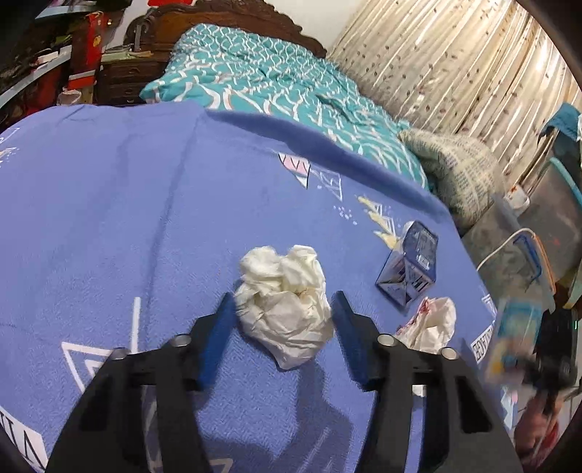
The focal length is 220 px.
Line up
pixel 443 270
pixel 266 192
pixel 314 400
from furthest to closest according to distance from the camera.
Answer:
pixel 443 270
pixel 266 192
pixel 314 400

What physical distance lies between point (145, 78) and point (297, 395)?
174.2cm

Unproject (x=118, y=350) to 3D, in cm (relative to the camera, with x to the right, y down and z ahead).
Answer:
(-6.4, 4.1, 6.0)

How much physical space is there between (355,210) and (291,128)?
0.18 meters

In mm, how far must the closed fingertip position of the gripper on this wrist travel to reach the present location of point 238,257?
55

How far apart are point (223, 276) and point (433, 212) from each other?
530mm

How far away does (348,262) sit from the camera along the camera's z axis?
8.51 inches

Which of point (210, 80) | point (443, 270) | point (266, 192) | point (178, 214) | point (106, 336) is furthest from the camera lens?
point (210, 80)

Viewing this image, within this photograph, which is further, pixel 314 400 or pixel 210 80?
pixel 210 80

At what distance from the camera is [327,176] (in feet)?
1.11

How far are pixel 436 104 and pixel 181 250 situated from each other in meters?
1.67

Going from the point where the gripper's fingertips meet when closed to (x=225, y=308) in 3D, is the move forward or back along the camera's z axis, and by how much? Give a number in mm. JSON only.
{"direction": "back", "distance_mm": 29}

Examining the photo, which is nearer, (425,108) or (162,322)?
(162,322)

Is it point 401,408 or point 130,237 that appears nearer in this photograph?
point 401,408

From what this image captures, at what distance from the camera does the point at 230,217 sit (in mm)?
189

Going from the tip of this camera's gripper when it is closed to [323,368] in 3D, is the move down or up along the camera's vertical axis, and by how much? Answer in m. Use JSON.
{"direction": "down", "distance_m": 0.049}

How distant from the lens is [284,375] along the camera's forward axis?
0.393 feet

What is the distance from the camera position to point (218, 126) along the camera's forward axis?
11.82 inches

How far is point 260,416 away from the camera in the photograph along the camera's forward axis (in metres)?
0.10

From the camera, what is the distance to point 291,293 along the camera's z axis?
0.11 m

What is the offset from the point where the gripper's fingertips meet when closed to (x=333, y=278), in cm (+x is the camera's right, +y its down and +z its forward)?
(4.3, -0.4, 6.3)

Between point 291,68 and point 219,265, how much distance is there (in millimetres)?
1520

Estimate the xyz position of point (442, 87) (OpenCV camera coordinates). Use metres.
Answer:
(1.045, -1.039, 0.925)

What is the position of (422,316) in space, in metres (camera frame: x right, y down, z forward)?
(0.107, 0.057, 0.144)

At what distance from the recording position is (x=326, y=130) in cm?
48.4

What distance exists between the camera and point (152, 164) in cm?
18.8

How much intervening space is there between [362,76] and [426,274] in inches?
78.77
